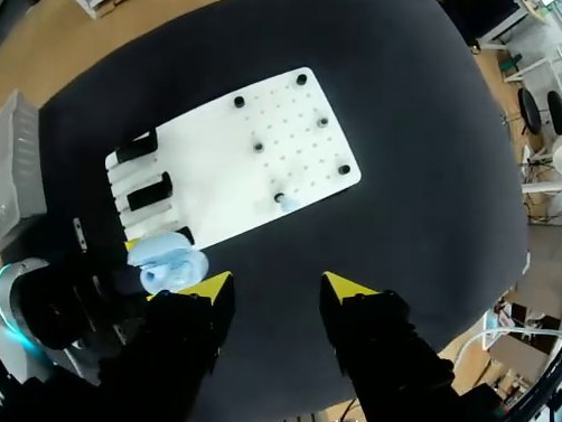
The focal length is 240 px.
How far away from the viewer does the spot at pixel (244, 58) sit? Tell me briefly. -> Close to 25.9 centimeters.
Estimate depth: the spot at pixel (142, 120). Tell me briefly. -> The depth is 25.7 centimeters.
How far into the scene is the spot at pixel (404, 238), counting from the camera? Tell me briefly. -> I'd say 27.9 centimeters.
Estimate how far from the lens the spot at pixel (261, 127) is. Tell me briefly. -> It's roughly 26.0 centimeters from the lens.
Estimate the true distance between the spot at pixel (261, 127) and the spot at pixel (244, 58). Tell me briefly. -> Best guess: 10.3 centimeters.
